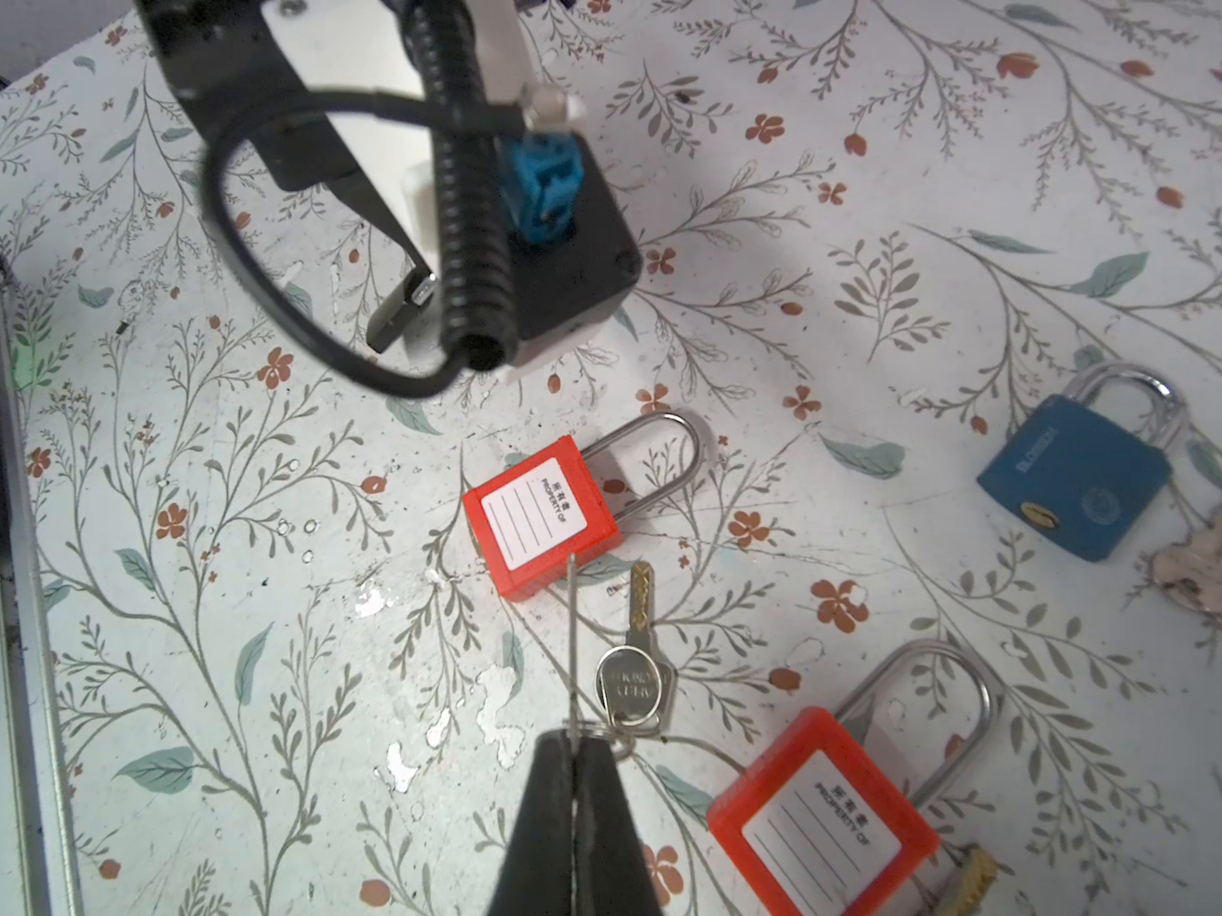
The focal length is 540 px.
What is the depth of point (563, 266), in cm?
11.2
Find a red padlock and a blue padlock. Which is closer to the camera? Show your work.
Red padlock: pixel (540, 516), depth ~ 18.5 cm
Blue padlock: pixel (1074, 481), depth ~ 16.2 cm
Compare the depths: 16.2 < 18.5
Closer to the camera: blue padlock
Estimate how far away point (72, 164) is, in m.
0.342
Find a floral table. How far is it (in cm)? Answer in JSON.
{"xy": [231, 579], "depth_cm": 22.2}
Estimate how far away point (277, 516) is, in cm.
22.8
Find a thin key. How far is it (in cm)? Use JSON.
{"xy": [570, 645], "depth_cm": 17.5}
